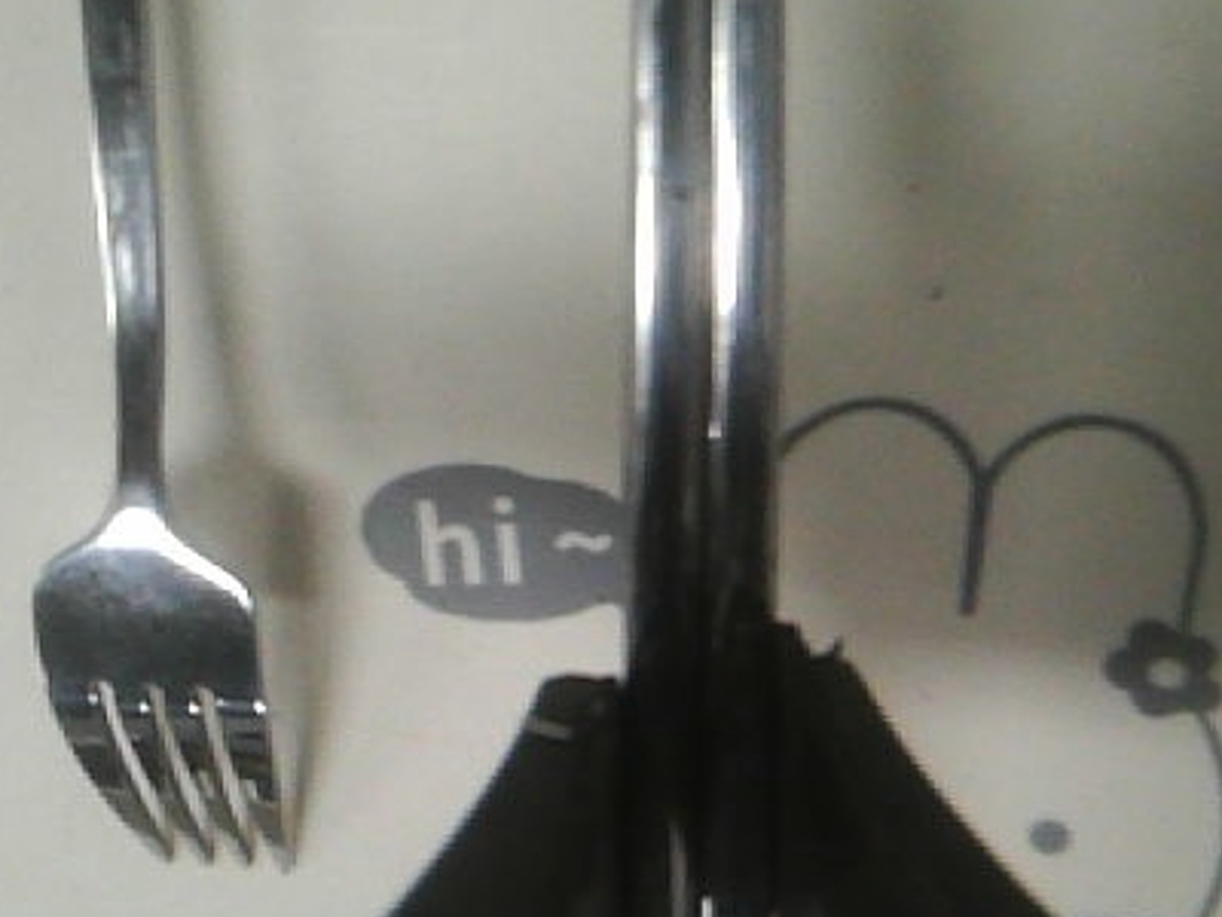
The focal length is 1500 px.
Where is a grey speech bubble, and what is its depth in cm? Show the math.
Pixel: (487, 542)
Edge pixels: (493, 466), (493, 618)
Span in pixels = 618 - 466 = 152 px
Physical span ≈ 1.8 cm
Distance = focal length · physical span / span in pixels = 1500 · 1.8 / 152 = 17.8 cm
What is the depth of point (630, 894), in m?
0.114
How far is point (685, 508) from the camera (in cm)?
11.5
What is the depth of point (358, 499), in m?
0.165
